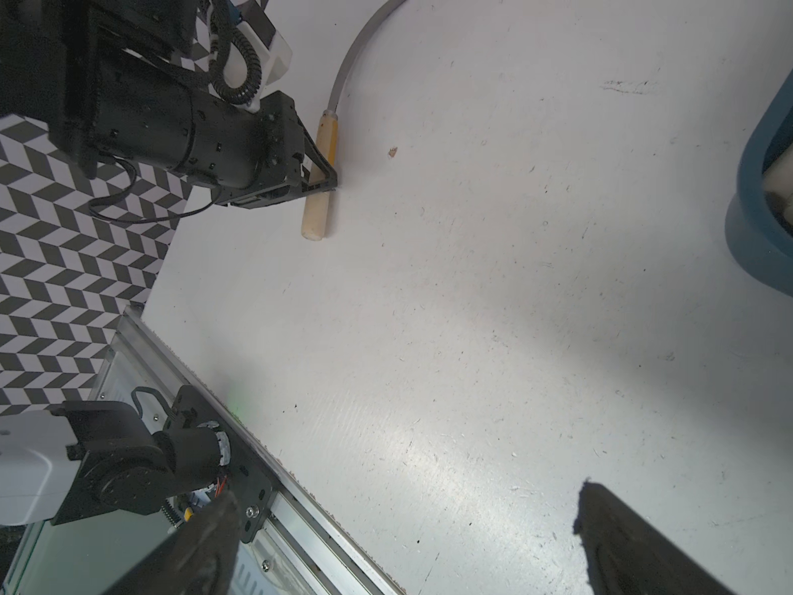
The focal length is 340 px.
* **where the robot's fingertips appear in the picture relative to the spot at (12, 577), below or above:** above
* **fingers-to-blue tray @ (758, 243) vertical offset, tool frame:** up 4.1 cm
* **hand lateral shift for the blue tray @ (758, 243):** right 18.2 cm
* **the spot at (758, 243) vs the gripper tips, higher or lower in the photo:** higher
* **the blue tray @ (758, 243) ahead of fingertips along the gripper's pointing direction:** 10.0 cm
